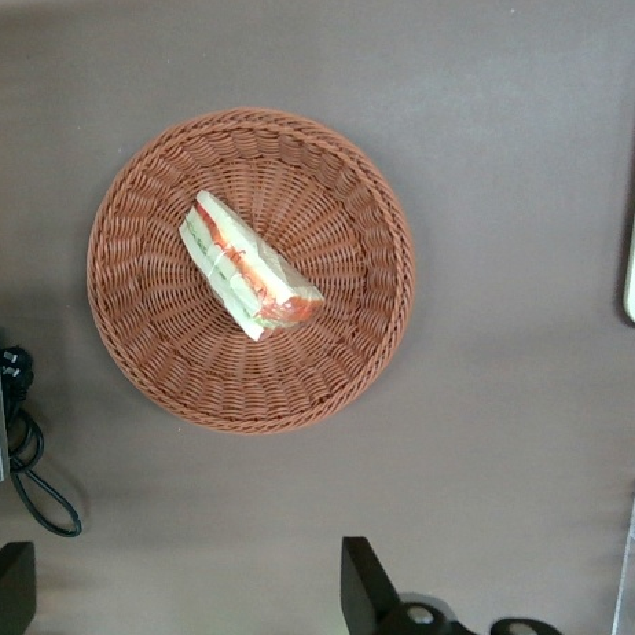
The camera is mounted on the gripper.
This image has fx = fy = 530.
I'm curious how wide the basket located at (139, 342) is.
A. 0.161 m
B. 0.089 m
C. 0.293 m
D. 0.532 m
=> C.
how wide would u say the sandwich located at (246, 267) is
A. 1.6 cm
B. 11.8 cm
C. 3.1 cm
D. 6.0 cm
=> D.
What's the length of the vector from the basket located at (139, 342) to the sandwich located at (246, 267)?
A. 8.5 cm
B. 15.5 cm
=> B.
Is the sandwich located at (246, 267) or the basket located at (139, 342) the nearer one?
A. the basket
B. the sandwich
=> B.
